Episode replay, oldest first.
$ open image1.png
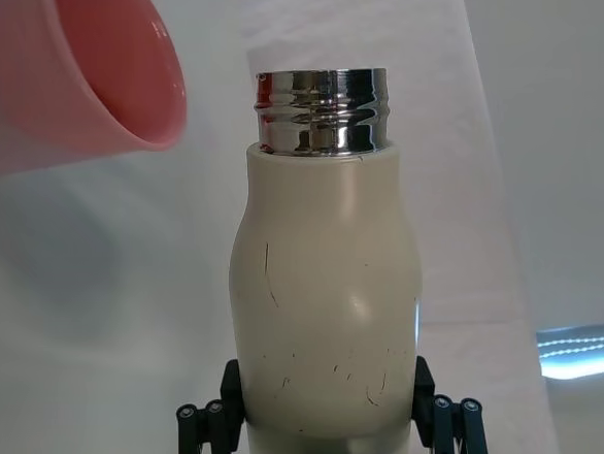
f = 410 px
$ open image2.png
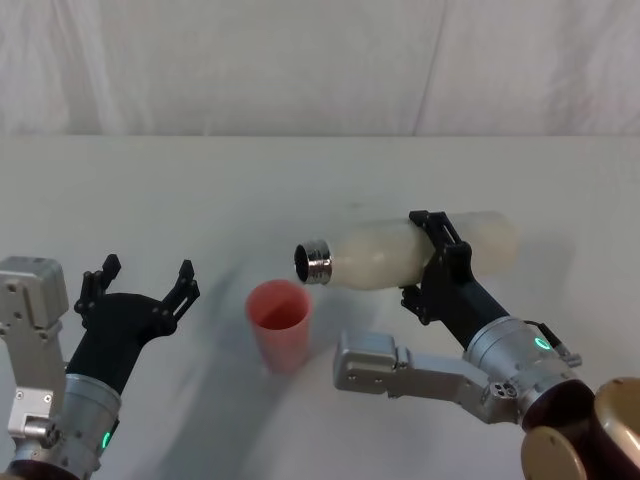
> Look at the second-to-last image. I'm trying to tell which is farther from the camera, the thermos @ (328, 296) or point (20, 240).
point (20, 240)
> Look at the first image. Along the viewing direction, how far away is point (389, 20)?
about 22.5in
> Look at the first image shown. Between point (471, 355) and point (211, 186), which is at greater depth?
point (471, 355)
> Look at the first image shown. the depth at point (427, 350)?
about 21.5in
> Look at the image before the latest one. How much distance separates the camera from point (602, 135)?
about 25.9in
